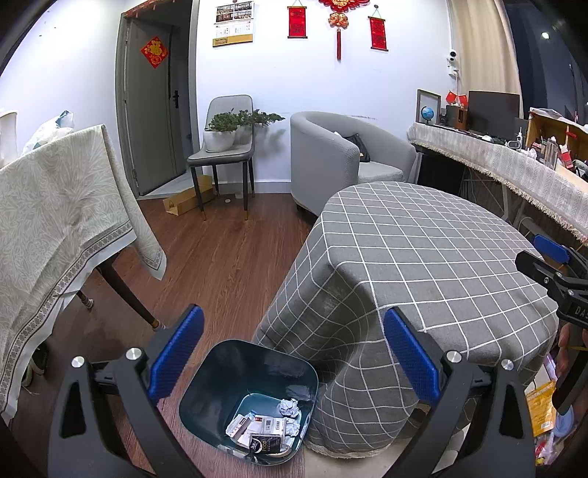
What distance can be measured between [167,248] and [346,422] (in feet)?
4.089

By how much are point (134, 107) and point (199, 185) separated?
1.201 m

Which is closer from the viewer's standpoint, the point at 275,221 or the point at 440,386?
the point at 440,386

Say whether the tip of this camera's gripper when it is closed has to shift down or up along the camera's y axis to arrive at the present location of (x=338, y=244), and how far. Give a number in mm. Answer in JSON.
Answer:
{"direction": "up", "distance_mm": 34}

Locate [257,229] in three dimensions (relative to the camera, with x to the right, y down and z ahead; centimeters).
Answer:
(-21.2, -8.7, 134.3)

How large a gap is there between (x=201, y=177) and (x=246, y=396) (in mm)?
1662

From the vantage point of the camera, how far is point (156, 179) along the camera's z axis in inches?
82.47

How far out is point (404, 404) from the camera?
0.169 meters

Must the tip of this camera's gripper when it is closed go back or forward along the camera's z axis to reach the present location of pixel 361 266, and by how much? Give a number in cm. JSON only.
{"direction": "forward", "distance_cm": 11.3}

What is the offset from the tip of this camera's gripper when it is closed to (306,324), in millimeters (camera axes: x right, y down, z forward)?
(22, 88, 199)

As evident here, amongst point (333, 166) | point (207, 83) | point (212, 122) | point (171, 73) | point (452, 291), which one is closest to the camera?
point (452, 291)

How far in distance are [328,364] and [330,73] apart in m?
1.759

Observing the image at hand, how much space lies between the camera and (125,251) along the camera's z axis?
1134mm

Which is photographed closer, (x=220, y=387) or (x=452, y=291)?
(x=452, y=291)

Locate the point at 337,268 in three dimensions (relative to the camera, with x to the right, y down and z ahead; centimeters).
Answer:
(5.2, 2.8, 25.5)

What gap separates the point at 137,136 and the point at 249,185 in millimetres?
1352

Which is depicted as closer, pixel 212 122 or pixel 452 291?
pixel 452 291

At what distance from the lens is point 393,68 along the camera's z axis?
1.229 meters

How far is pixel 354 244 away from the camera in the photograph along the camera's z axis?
28.2 cm

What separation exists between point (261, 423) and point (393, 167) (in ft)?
4.865

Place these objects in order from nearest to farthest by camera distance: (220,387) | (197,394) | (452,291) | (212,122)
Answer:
1. (452,291)
2. (197,394)
3. (220,387)
4. (212,122)

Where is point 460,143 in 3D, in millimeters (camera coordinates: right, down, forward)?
(1000, -595, 967)

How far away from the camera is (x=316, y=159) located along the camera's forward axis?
3.584ft

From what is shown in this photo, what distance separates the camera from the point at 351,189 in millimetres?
448

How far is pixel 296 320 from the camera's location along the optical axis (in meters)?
0.339

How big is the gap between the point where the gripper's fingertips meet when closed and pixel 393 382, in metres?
0.165

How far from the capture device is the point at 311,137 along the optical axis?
105.5 cm
